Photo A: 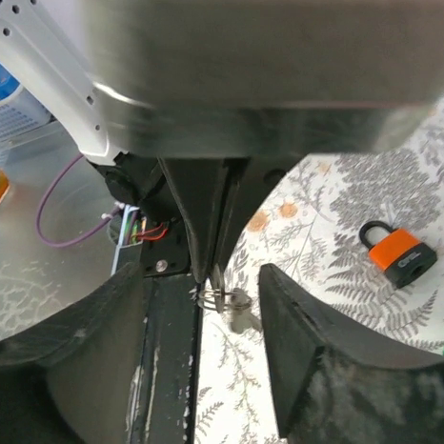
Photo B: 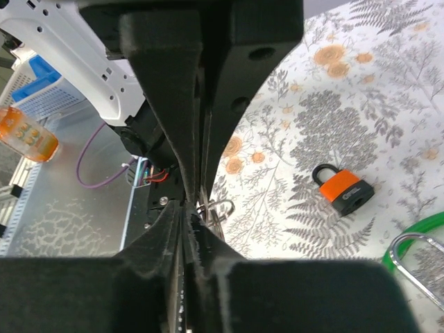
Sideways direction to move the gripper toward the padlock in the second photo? right
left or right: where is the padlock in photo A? right
